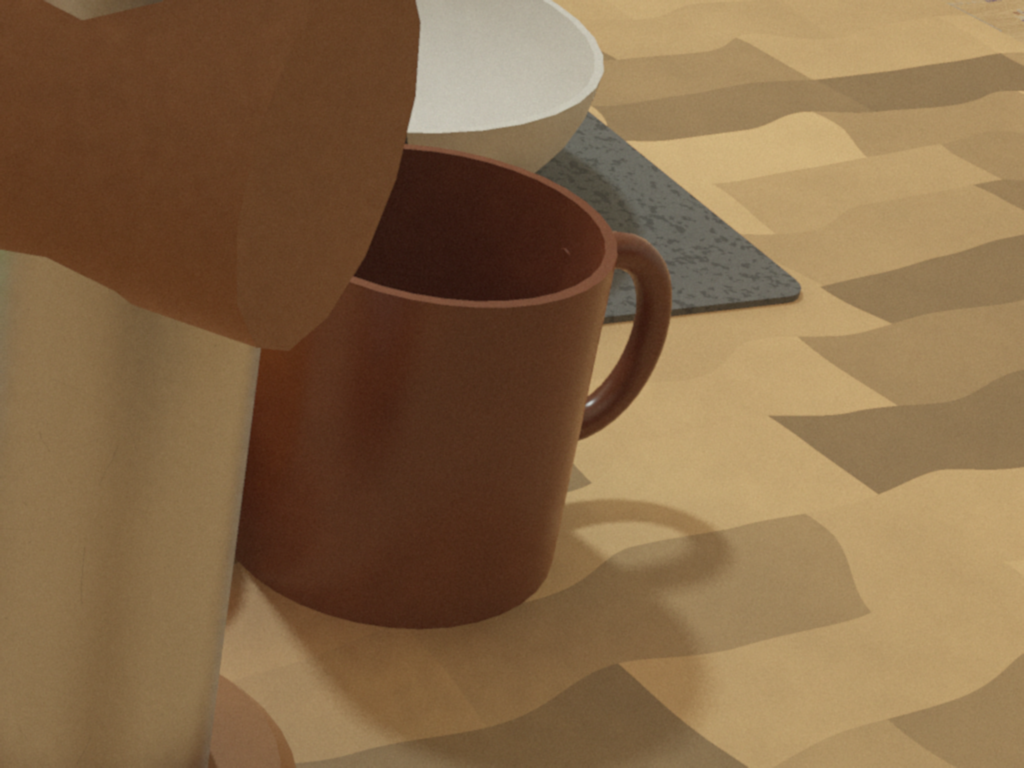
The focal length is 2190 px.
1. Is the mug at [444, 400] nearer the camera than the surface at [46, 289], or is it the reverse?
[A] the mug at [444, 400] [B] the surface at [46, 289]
B
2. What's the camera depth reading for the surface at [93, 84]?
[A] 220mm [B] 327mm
B
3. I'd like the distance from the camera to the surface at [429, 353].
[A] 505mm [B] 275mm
A
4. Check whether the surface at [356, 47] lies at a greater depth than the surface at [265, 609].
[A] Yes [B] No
B
